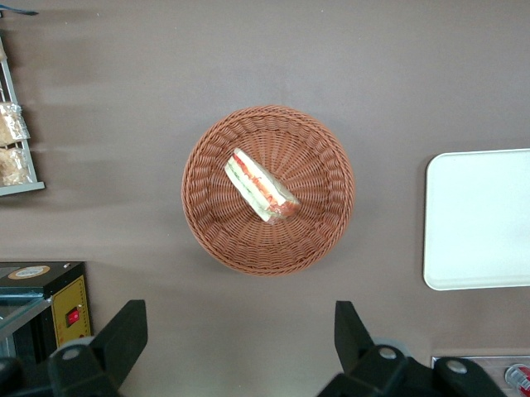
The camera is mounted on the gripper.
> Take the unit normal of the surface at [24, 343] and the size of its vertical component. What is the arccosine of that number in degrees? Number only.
12
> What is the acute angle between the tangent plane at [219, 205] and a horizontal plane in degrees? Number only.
4
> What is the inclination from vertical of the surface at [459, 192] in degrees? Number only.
90
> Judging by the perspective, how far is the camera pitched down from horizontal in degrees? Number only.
81
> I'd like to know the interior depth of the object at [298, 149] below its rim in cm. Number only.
4.6
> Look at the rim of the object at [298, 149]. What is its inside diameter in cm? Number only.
27.4
